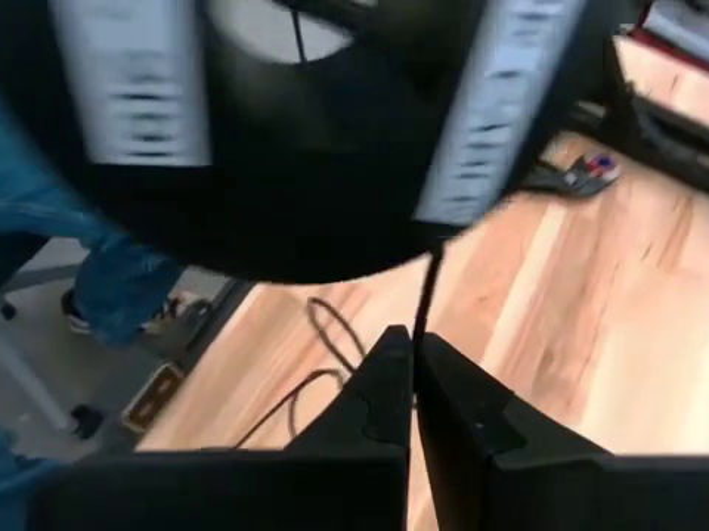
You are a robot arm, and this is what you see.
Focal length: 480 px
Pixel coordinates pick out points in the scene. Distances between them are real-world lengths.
Checking: how far is pixel (619, 419) from pixel (337, 334)? 0.227m or so.
Which object has the greater depth, pixel (619, 419) or pixel (374, 446)? pixel (619, 419)
Say the depth of pixel (513, 505). Around 0.052m.
What distance separates pixel (337, 334) from the camera? It's roughly 0.371m from the lens.
Which of pixel (690, 255) and pixel (671, 400) is at the front, depth-wise? Closer: pixel (671, 400)
What's the distance to pixel (627, 323) from the camera position? I'd estimate 0.395m.
Based on this photo, what's the distance between pixel (671, 400) and pixel (627, 323)? The distance is about 0.067m.
Give the 3D distance separating pixel (690, 255) and pixel (513, 505). Around 0.483m, point to point.
